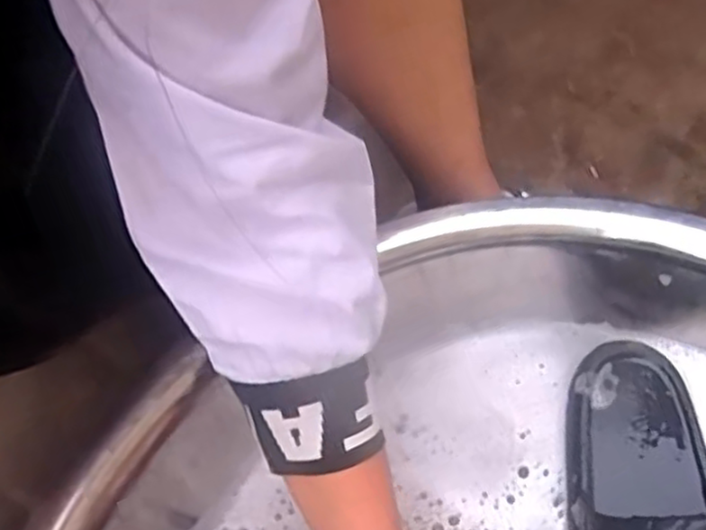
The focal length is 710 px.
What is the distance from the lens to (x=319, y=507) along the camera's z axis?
415mm

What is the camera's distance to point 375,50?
449 millimetres

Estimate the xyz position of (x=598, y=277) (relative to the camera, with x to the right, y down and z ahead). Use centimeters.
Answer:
(21.6, 1.1, 59.2)

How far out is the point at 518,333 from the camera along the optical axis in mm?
565

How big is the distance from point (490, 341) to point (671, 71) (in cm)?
40.3

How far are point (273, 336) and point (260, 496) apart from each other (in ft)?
0.68

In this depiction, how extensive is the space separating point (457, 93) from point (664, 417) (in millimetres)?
273

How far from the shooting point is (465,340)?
570mm

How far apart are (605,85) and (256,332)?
54.8 cm

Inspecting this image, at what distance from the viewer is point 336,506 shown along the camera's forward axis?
40.7 centimetres

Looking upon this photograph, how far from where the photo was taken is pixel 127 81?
1.031 feet

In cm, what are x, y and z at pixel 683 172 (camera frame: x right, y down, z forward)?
(33.5, -9.4, 66.9)

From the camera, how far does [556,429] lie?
514 millimetres

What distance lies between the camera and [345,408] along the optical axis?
0.39 meters

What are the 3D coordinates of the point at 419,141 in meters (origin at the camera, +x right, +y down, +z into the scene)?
(0.050, -0.087, 0.505)

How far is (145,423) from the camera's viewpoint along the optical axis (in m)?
0.47
